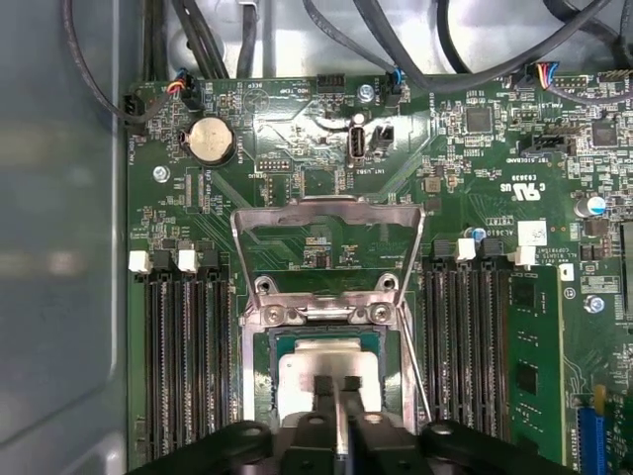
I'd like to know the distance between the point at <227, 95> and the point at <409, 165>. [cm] 9.0 centimetres
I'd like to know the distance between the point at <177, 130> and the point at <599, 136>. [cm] 19.4 centimetres
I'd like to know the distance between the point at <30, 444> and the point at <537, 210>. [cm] 21.3 centimetres
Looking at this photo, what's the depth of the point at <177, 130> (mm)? 180 millimetres
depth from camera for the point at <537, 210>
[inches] 7.0 inches
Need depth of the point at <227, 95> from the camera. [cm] 18.1 centimetres
